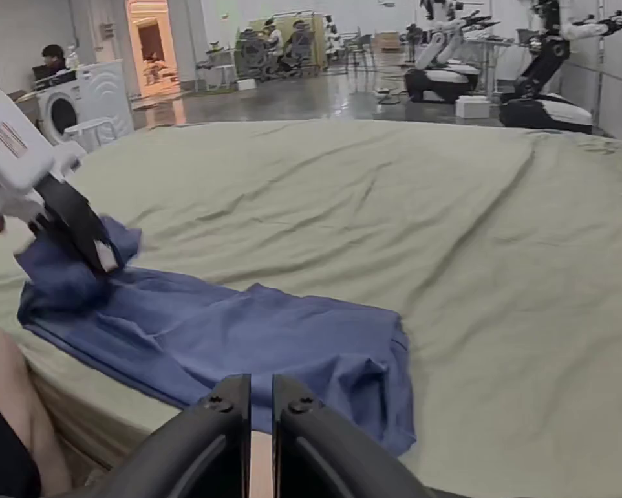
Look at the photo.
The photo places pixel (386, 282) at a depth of 421 millimetres.
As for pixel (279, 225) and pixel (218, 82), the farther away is pixel (218, 82).
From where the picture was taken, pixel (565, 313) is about 346 millimetres away.
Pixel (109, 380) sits 300 millimetres from the camera.
